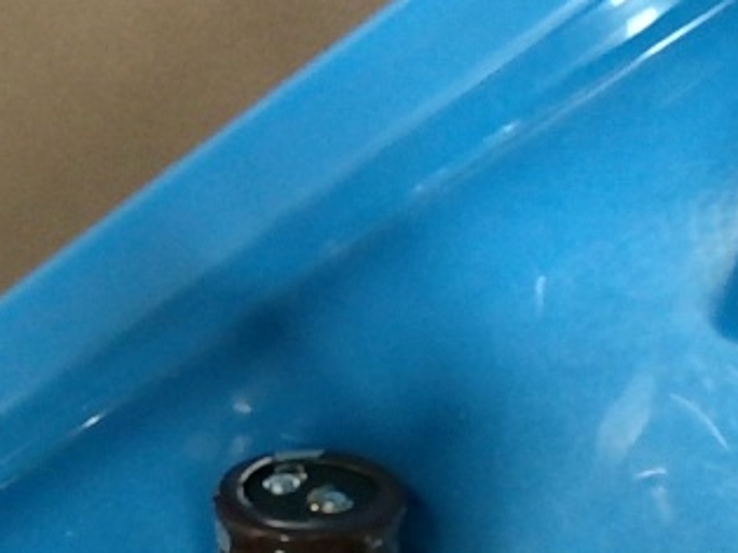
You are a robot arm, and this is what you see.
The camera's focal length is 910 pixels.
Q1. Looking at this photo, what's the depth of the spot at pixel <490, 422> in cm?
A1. 14.8 cm or so.

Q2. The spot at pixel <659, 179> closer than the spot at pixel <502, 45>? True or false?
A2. False

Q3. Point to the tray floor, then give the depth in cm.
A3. <568, 441>, 14.8 cm

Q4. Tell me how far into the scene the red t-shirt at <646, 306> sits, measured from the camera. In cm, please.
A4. I don't see the red t-shirt anywhere in the frame.

